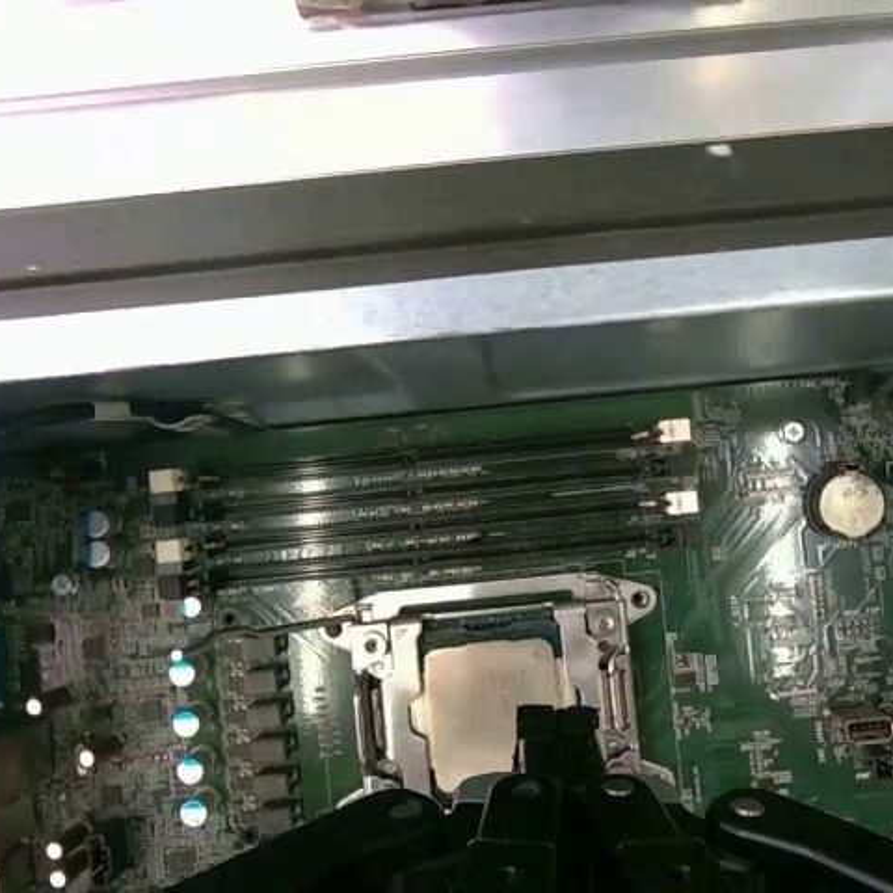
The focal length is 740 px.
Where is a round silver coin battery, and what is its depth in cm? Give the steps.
Location: (843, 501)
Endpoints: (806, 503), (886, 503)
Apparent span = 886 − 806 = 80 px
True span ≈ 2.3 cm
Depth = focal length × true span ÷ apparent span = 740 × 2.3 ÷ 80 = 21.3 cm
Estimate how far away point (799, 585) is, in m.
0.227
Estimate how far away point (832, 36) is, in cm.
25.9
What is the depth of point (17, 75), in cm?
25.6
